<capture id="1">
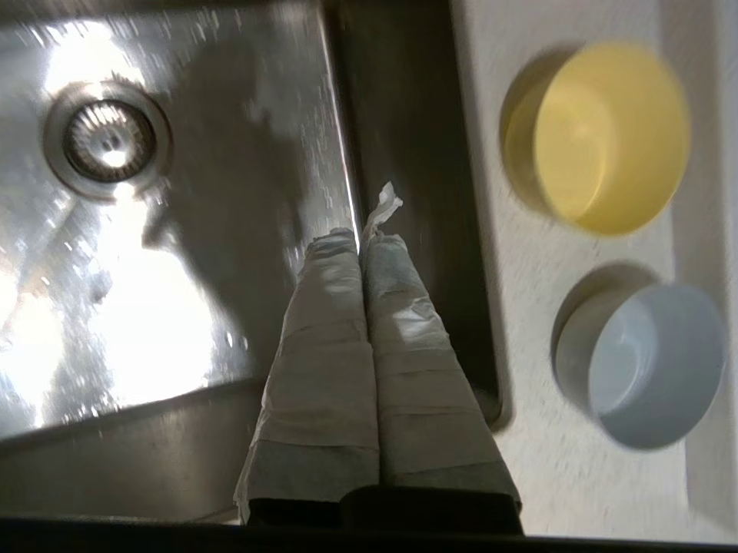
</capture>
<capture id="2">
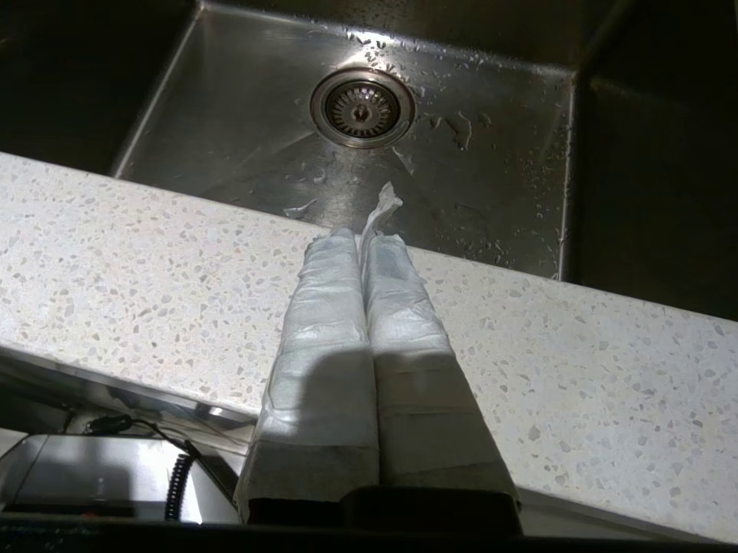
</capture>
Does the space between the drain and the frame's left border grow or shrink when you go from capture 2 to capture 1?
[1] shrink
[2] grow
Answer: 1
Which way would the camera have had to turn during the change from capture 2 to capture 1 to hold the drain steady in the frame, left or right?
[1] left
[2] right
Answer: 1
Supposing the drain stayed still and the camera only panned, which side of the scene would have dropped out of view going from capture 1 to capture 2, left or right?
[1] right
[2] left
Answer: 1
